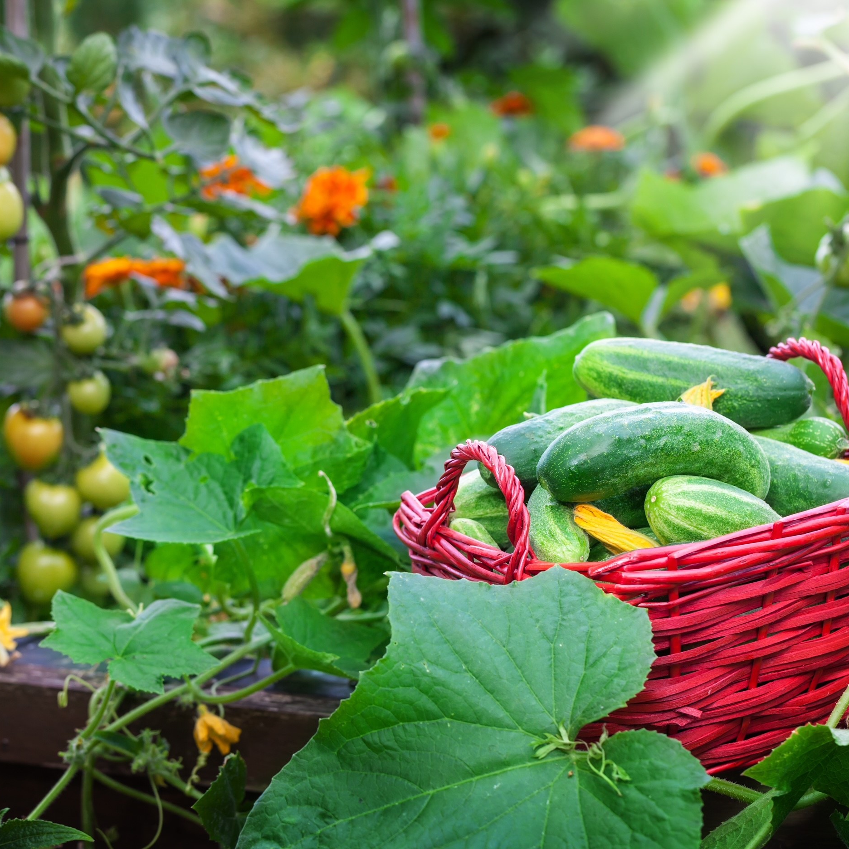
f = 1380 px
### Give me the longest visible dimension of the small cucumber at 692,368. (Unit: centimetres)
My estimate is 11.8 cm.

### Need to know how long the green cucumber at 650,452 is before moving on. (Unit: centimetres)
10.0 cm.

